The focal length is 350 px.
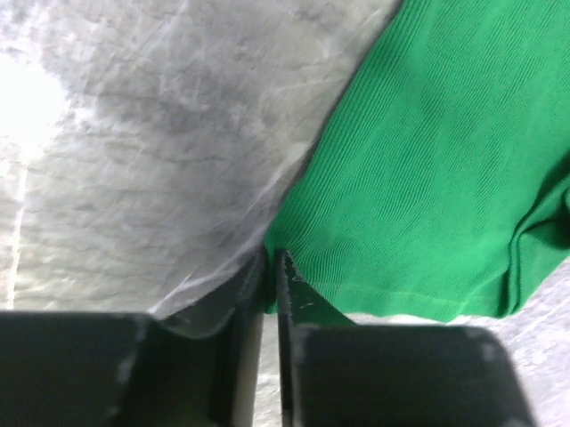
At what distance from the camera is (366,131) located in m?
0.13

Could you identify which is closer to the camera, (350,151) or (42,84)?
(42,84)

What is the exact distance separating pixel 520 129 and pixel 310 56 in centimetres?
11.6

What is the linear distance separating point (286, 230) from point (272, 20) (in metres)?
0.08

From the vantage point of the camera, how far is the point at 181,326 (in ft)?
0.23

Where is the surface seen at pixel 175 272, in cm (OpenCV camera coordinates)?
(-4.3, 2.3, 14.0)

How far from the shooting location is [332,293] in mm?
176

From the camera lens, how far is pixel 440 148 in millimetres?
153

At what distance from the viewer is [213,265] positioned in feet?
0.48

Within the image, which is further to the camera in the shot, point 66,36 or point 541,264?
point 541,264

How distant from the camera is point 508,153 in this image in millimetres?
170

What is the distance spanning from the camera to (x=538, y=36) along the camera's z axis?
139 millimetres

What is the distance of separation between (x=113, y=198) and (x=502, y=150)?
0.568 feet

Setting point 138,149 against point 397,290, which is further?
point 397,290

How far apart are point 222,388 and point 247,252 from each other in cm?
8.8

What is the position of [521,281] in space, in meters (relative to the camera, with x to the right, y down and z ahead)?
(0.156, 0.043, 0.226)

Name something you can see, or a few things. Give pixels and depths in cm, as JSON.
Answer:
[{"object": "green cloth", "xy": [428, 160], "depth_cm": 15.4}]

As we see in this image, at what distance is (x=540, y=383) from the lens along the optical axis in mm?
412
